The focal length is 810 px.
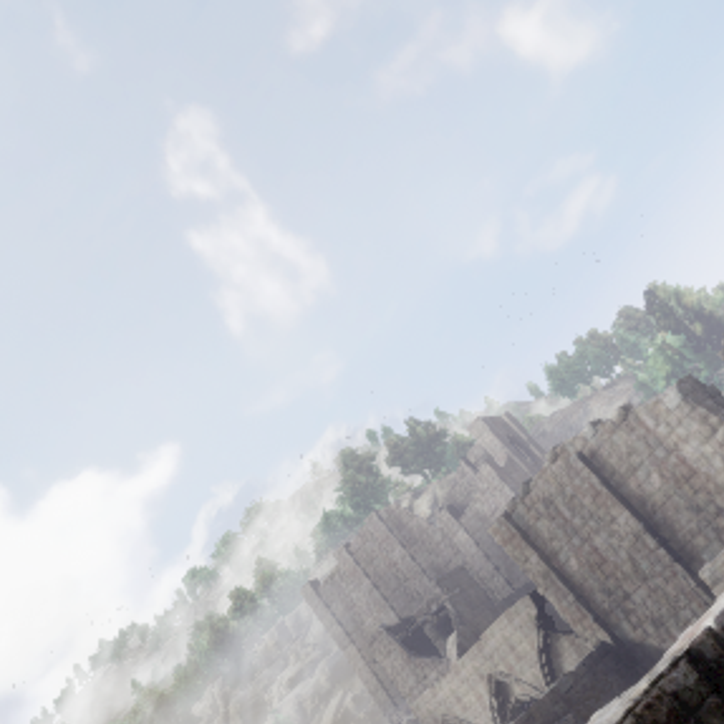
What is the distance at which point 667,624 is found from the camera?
30423 millimetres

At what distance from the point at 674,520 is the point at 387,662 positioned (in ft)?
97.7

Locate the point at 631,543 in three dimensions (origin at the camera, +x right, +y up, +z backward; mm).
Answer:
(9798, -6466, -29960)

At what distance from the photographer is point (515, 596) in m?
48.4

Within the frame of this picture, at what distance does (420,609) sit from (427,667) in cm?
681

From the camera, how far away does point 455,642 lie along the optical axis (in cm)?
4159

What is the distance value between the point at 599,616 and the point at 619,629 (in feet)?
2.77

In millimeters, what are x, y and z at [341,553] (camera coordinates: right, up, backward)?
(-1579, -15229, -66862)

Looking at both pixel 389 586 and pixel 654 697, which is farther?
pixel 389 586

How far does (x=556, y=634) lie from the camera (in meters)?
34.6

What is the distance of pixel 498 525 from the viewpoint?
1365 inches

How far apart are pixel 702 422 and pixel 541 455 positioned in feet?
133

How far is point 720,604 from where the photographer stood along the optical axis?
27.6 feet

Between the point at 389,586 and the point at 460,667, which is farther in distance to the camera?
the point at 389,586

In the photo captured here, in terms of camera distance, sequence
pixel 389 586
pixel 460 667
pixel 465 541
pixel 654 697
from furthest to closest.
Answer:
pixel 389 586
pixel 465 541
pixel 460 667
pixel 654 697

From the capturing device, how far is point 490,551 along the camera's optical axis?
197 feet

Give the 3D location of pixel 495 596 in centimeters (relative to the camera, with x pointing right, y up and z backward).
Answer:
(967, -1665, -5991)

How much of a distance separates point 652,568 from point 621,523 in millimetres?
1812

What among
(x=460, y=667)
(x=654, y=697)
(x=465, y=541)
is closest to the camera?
(x=654, y=697)

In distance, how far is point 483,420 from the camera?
65.1 meters

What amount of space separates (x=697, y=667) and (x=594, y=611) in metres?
26.7

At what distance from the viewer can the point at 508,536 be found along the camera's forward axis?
34.4m
